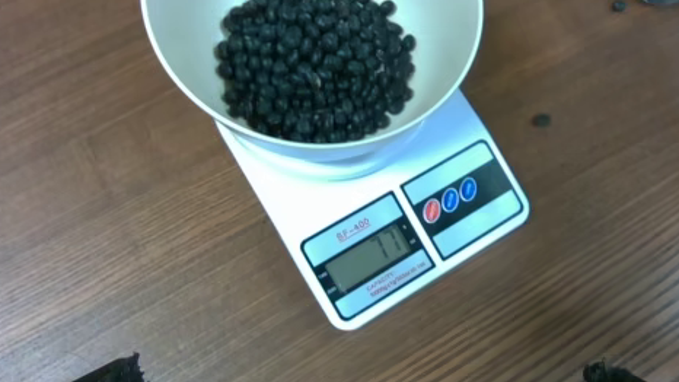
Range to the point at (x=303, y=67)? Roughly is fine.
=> Around 28 centimetres.
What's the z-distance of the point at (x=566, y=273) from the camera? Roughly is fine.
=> Around 31 centimetres.
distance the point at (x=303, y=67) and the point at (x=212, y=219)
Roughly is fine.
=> Around 11 centimetres.
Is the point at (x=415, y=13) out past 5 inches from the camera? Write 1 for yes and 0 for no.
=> 1
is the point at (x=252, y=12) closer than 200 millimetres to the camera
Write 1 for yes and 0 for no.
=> 0
